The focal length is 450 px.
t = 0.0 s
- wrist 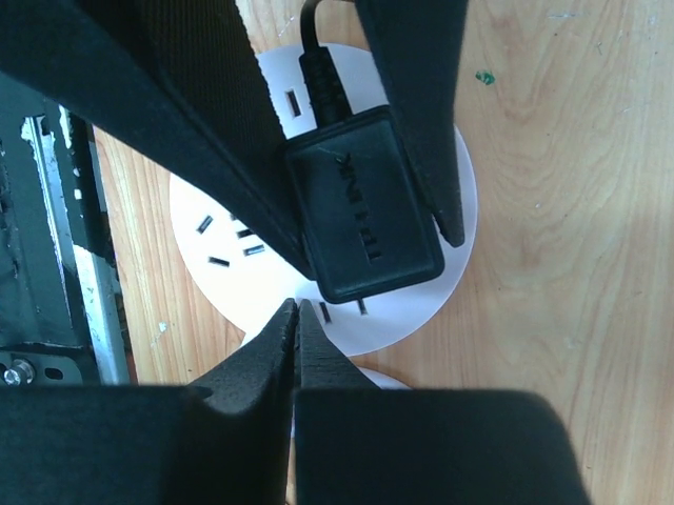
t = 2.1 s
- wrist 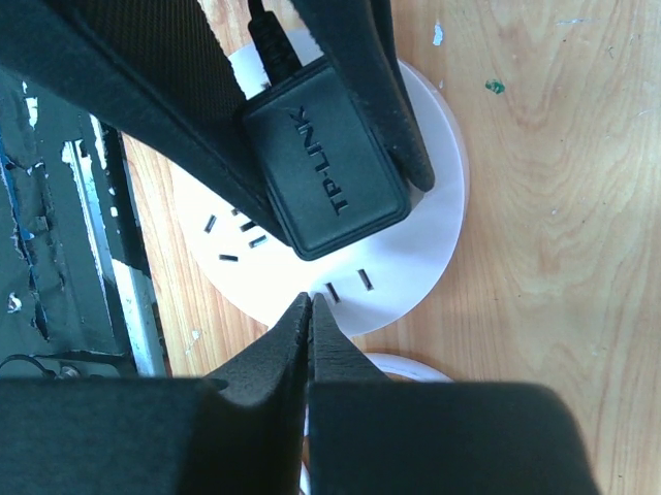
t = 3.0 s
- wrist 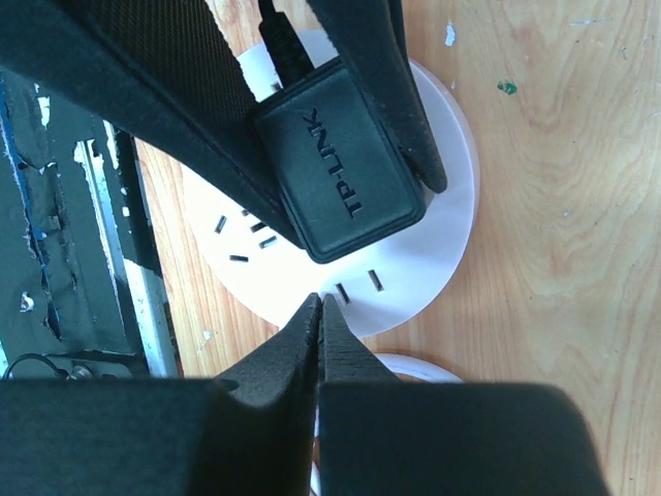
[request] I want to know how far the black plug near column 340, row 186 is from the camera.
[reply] 3.4in, roughly.
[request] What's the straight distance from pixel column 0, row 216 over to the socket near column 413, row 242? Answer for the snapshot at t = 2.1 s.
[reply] 8.6in
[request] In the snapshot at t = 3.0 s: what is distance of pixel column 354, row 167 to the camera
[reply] 3.4in, roughly.
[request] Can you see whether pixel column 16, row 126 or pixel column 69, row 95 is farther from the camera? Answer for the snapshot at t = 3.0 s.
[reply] Looks like pixel column 16, row 126.
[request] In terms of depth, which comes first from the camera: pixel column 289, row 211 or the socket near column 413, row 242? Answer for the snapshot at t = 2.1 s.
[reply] Pixel column 289, row 211 is closer.
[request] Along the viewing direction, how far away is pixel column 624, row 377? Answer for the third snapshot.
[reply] About 6.0in.
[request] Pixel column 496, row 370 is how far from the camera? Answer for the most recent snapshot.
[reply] Somewhere near 6.6in.
